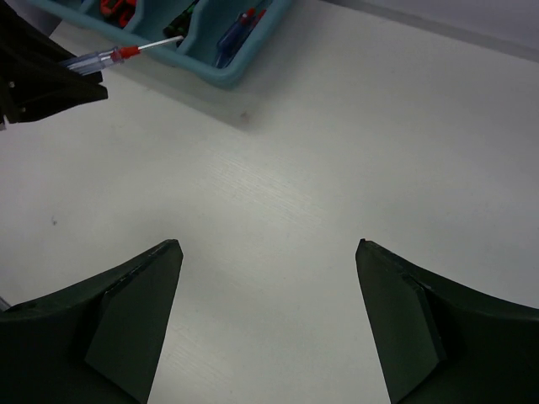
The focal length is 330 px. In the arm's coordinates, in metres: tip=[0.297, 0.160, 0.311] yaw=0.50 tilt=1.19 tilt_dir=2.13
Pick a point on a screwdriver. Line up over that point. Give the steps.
Screwdriver: pixel (94, 62)
Spot straight below the gripper: (307, 290)
Error right in the image ~ -0.168 m
Error up in the image ~ 0.185 m
Image right, in the arm's axes = (cos(yaw), sin(yaw)) = (cos(0.50), sin(0.50)) = (0.878, 0.479)
Image up, in the arm's axes = (-sin(yaw), cos(yaw)) = (-0.479, 0.878)
Move = error right * image right + error up * image up = -0.168 * (0.878, 0.479) + 0.185 * (-0.479, 0.878) = (-0.236, 0.082) m
Goal = tip + move = (0.297, 0.160) + (-0.236, 0.082) = (0.061, 0.242) m
Distance to move = sqrt((-0.236)**2 + 0.082**2) = 0.250 m
Lined up already (within 0.02 m)? 0.250 >= 0.02, so no
